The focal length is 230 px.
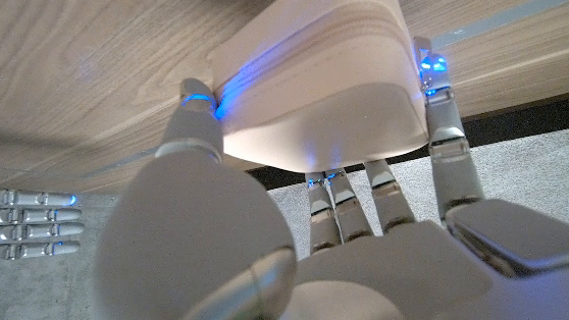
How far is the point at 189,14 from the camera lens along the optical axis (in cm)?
18.0

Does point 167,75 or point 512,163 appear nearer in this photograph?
point 167,75

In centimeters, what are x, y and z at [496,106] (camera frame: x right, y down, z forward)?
(34.3, -7.9, 34.9)

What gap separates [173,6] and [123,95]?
144 millimetres

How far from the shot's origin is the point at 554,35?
211 mm

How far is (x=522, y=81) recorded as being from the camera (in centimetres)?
28.2

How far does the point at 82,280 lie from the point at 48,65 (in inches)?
29.56

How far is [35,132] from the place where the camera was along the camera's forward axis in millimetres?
347

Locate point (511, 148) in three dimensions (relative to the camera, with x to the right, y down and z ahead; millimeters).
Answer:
(344, -16, 320)

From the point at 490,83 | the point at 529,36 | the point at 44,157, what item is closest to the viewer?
the point at 529,36

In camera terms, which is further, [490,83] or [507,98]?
[507,98]

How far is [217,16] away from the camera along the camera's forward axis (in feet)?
0.60

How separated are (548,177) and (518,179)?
32 millimetres

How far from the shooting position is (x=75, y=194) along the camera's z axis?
76.1cm

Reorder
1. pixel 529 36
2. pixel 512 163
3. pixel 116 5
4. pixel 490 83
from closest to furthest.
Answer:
pixel 116 5
pixel 529 36
pixel 490 83
pixel 512 163

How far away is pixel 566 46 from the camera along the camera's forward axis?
0.23 meters

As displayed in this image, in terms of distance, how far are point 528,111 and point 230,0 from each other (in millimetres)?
454

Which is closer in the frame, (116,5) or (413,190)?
(116,5)

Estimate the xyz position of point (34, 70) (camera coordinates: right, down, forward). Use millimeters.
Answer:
(-225, -72, 230)

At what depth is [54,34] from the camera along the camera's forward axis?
19.3 centimetres

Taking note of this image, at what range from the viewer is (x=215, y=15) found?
0.18 m

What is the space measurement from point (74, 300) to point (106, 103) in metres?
0.71

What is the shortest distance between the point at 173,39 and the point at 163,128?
0.19m
